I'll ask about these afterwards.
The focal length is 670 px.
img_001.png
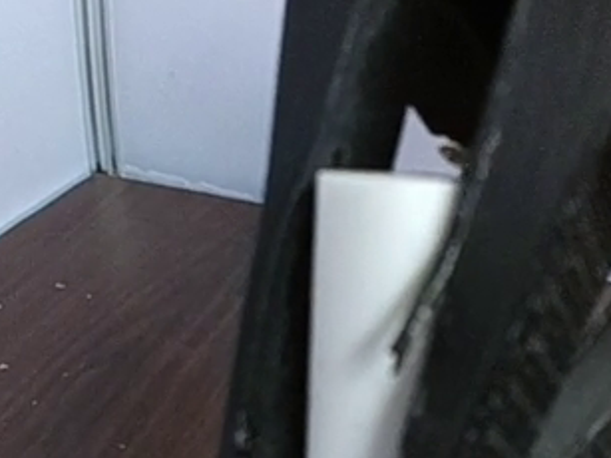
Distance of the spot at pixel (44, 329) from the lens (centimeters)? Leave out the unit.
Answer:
51.4
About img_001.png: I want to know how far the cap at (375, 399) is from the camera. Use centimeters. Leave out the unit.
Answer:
5.4
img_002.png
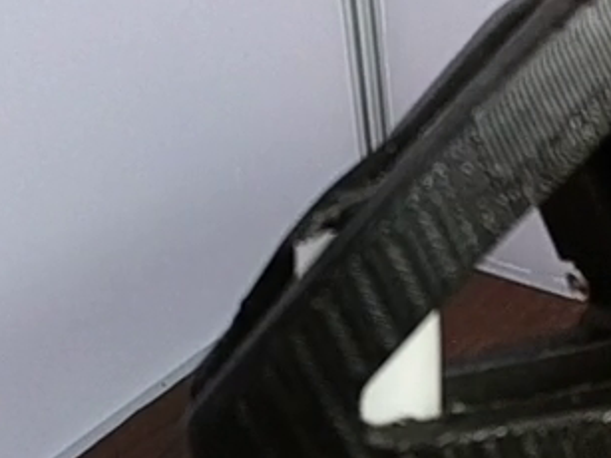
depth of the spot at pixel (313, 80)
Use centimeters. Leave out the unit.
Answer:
73.6
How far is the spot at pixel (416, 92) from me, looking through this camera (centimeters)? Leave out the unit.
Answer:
76.8
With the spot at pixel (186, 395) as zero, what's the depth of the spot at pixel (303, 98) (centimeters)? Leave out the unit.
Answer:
11.3
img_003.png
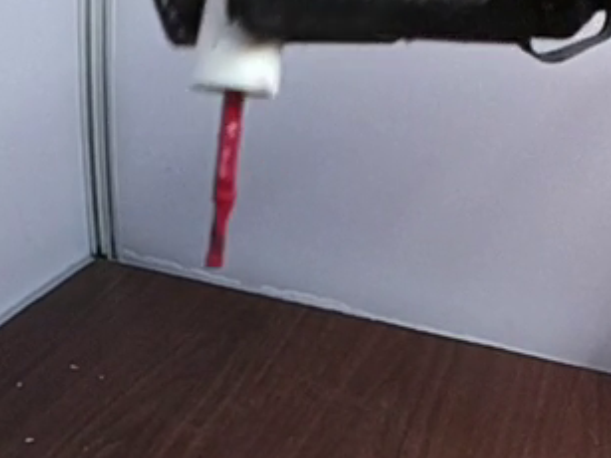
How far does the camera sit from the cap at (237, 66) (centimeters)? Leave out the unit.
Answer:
11.6
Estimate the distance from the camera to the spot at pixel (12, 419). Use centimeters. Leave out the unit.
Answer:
55.2
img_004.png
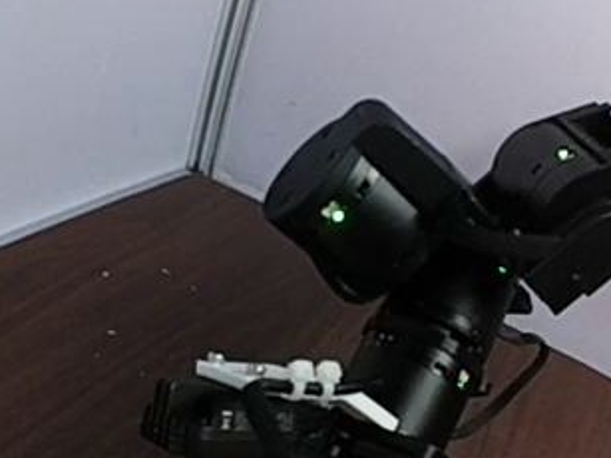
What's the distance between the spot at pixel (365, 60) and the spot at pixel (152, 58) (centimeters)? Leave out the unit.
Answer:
24.5
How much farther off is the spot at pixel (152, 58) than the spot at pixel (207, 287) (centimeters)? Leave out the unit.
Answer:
11.4
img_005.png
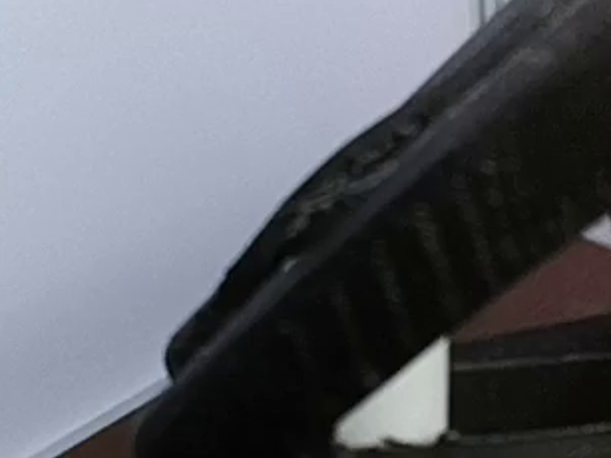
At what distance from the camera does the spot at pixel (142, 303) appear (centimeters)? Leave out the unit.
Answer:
57.3
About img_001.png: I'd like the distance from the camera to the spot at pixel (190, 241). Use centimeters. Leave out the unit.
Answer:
64.2
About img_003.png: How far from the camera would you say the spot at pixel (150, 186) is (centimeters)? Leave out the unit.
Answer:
86.9
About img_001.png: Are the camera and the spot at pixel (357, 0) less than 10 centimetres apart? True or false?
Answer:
True.
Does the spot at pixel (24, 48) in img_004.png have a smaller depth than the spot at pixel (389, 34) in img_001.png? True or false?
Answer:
False.
